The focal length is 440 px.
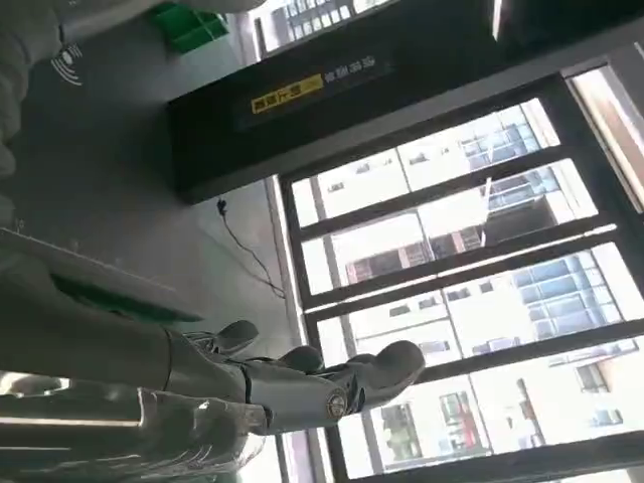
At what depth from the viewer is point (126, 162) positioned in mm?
452

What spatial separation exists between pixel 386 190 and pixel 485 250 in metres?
0.925

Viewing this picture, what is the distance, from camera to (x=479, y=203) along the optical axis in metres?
3.287

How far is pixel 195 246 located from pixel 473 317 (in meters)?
2.810

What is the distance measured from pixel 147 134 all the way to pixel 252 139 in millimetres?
124

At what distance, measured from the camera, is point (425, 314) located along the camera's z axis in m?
3.177

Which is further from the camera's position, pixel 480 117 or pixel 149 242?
pixel 480 117

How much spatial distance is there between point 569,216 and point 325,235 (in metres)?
1.791

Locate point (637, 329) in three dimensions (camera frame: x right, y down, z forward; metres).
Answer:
(1.894, 0.530, 2.639)

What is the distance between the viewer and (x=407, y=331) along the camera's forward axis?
10.461 feet

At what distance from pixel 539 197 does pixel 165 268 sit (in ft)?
10.493

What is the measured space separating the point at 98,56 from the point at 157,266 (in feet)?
0.770

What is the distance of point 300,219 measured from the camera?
377.2 cm

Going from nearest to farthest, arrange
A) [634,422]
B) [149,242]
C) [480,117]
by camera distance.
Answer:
1. [149,242]
2. [634,422]
3. [480,117]

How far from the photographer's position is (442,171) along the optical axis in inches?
137.30

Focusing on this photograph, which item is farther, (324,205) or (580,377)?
(324,205)

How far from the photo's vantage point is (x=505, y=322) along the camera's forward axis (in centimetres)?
295.7

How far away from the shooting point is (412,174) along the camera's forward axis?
357.4cm

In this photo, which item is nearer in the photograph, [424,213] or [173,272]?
[173,272]

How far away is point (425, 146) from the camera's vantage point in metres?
3.605

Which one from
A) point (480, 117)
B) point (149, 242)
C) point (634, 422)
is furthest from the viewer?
point (480, 117)

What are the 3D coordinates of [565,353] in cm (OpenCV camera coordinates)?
(151.7, 70.3, 274.0)

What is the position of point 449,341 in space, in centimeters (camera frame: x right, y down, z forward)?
(88.8, 70.2, 306.2)
